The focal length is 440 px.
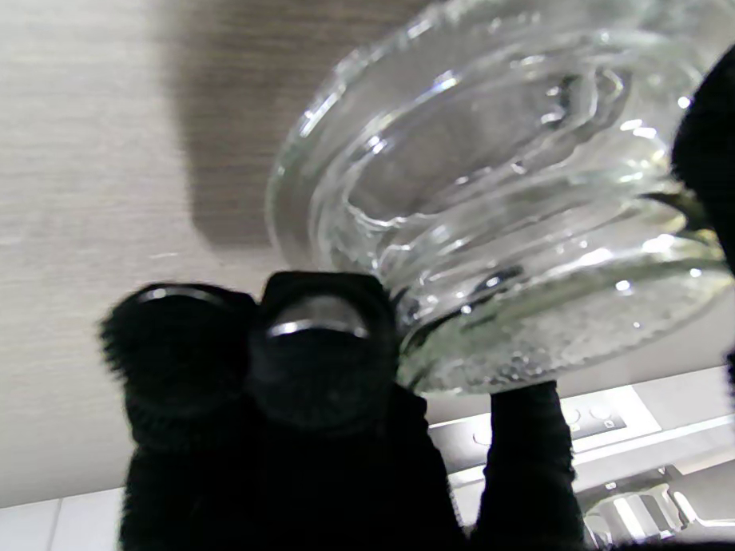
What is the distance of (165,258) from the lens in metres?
0.108

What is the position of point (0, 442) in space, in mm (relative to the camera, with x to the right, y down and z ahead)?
(-175, 80, 212)

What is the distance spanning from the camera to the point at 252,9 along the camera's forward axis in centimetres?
6.1

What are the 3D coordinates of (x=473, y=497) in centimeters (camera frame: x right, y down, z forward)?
(10.5, 21.9, 43.1)

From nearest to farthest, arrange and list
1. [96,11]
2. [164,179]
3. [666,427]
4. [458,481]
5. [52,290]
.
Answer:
[96,11]
[164,179]
[52,290]
[458,481]
[666,427]

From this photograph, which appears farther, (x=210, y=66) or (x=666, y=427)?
(x=666, y=427)

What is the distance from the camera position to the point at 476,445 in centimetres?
46.4

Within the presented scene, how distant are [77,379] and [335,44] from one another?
15.9cm

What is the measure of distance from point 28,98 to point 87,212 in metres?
0.028

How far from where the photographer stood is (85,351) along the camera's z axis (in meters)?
0.146

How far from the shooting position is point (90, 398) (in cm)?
18.6

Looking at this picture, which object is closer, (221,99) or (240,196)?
(221,99)

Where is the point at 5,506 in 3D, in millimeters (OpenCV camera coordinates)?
(-296, 189, 364)

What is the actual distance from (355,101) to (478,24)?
22 mm

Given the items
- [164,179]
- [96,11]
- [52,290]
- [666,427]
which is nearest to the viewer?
[96,11]

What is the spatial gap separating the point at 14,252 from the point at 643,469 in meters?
0.567

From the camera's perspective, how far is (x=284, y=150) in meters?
0.085

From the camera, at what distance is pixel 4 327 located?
4.80 inches

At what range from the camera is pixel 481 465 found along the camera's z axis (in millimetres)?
451

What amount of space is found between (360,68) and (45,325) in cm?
11.6

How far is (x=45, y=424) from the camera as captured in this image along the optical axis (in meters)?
0.203

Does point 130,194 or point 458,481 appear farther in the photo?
point 458,481

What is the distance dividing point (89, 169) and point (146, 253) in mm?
29
